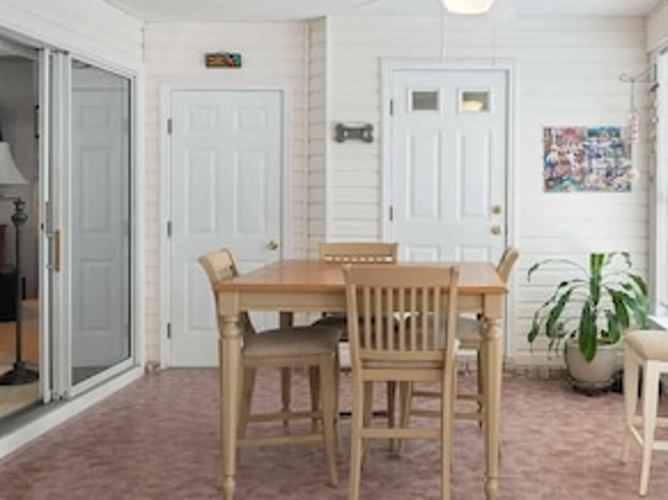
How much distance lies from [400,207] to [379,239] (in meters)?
0.26

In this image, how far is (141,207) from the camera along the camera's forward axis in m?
5.73

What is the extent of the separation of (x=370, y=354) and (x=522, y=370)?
2.51 meters

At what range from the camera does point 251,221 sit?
570 cm

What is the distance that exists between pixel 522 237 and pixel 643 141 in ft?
3.54

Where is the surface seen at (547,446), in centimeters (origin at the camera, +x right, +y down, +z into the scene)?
(107, 98, 382)

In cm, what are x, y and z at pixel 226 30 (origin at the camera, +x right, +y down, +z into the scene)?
(-74, -156, 563)

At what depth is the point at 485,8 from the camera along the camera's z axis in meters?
3.28

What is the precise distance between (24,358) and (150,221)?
4.44ft

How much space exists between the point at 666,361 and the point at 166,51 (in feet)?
13.4

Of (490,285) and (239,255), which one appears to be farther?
(239,255)

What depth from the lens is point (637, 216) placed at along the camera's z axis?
5.13 m

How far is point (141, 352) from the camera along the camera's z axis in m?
5.78

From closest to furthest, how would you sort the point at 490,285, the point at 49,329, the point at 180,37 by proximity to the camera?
the point at 490,285 → the point at 49,329 → the point at 180,37

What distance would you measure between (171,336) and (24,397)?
1.06m

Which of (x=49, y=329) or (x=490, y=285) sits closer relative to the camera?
(x=490, y=285)

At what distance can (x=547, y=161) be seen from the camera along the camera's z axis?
5227 mm

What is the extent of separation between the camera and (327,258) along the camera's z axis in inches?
171

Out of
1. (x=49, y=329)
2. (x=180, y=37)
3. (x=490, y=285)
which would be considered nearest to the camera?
(x=490, y=285)

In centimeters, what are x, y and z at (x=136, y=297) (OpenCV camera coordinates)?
(-132, 31, 570)

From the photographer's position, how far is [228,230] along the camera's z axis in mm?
5715

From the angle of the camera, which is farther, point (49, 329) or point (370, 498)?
point (49, 329)

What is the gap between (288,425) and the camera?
4.30m
